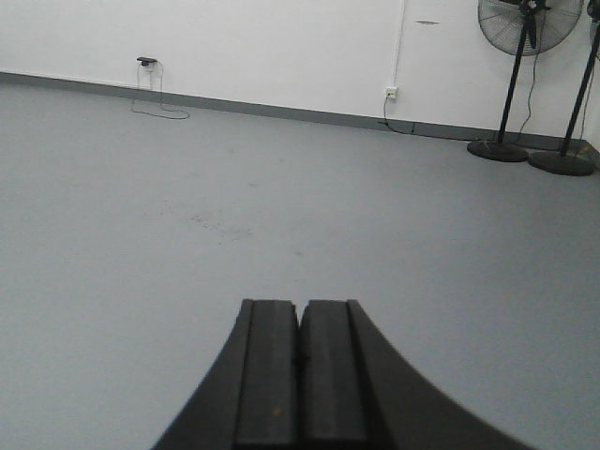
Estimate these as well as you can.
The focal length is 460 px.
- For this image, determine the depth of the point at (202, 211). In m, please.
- Its depth is about 2.231 meters.
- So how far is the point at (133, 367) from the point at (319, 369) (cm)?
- Just about 135.2 centimeters.
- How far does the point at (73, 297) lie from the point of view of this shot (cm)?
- It's 158.4 centimeters away.
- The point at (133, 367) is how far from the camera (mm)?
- Around 1317 millimeters.
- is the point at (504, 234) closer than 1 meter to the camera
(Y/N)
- N
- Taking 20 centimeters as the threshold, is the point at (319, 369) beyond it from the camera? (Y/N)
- N
